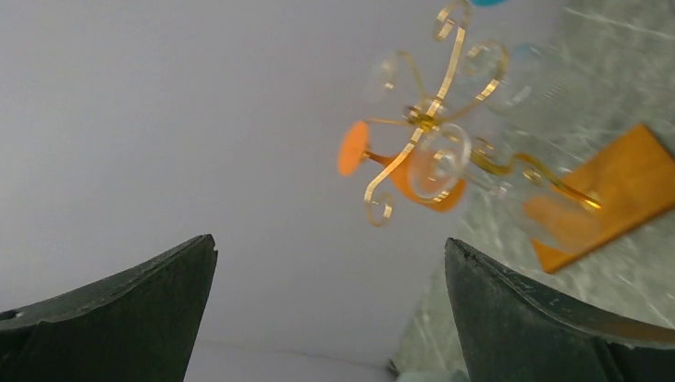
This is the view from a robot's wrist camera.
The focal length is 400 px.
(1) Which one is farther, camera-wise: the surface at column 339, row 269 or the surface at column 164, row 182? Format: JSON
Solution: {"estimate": "surface at column 339, row 269"}
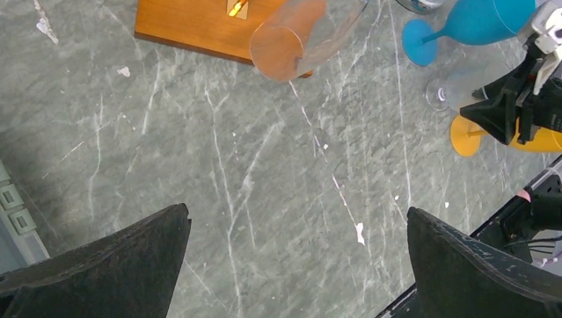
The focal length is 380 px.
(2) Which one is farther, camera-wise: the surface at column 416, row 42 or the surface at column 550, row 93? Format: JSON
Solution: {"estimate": "surface at column 416, row 42"}
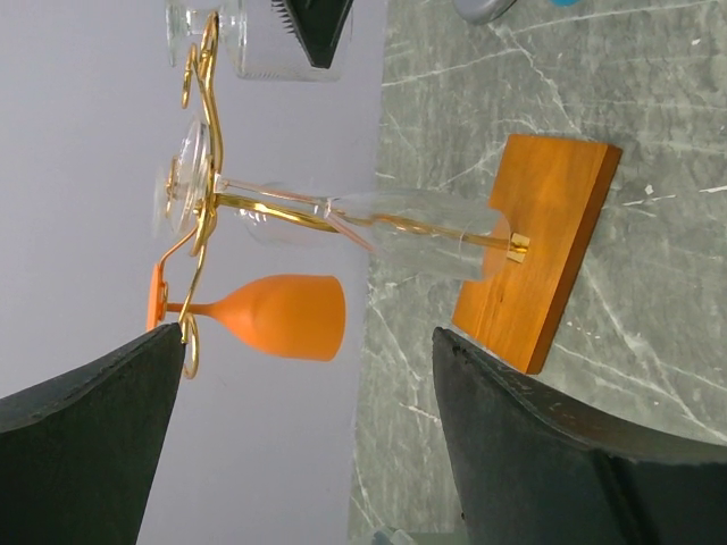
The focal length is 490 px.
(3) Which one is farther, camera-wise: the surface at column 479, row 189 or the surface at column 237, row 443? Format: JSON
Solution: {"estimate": "surface at column 237, row 443"}
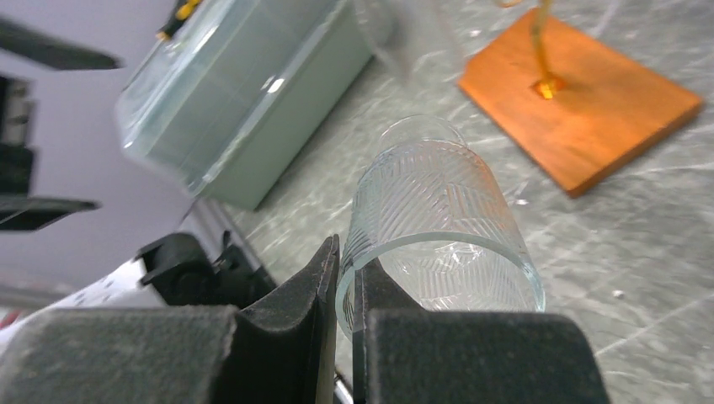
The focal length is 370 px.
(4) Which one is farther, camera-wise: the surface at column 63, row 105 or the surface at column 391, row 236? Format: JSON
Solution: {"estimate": "surface at column 63, row 105"}
